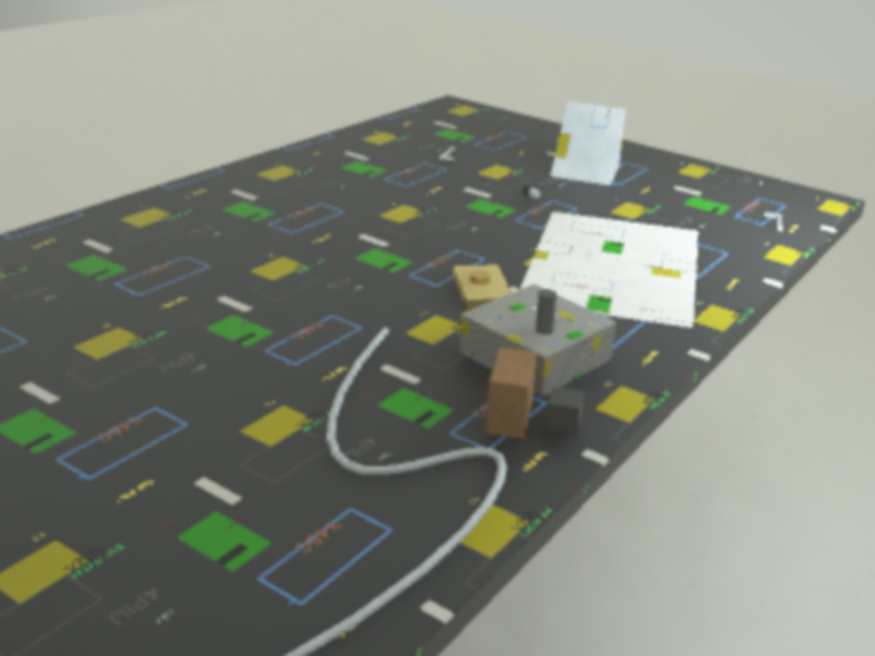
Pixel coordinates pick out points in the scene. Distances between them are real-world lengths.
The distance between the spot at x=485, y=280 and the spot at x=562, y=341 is 8.1 inches.
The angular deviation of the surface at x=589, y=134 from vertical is 44°.
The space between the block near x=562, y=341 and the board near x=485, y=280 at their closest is 1.4 inches.
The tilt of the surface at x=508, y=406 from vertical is 0°.
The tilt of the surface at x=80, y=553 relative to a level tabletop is 0°.
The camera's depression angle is 29°.
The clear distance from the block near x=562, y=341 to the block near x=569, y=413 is 1.2 inches.
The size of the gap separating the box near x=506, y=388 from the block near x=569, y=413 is 0.7 inches.
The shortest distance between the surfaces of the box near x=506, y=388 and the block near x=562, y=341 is 0.6 inches.
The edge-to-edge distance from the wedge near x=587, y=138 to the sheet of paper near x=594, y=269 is 5.8 inches.
